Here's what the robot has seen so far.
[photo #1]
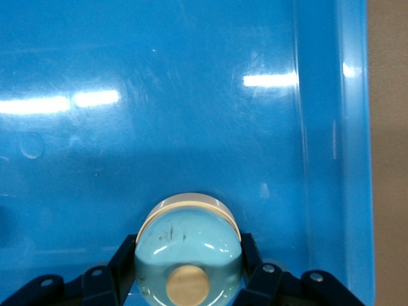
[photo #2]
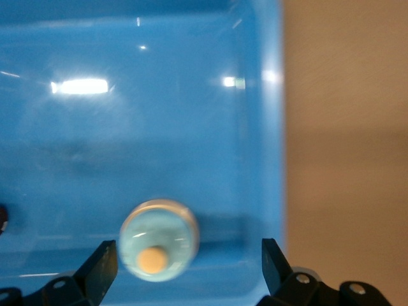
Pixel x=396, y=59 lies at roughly 200 millimetres from the camera.
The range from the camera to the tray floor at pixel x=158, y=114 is 204 millimetres.
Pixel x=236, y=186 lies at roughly 213 millimetres from the camera.
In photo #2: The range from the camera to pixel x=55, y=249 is 224 millimetres.
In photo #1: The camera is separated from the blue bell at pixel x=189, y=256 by 116 millimetres.
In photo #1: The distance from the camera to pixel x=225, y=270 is 119 millimetres.
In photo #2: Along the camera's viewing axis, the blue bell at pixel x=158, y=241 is 183 millimetres out.
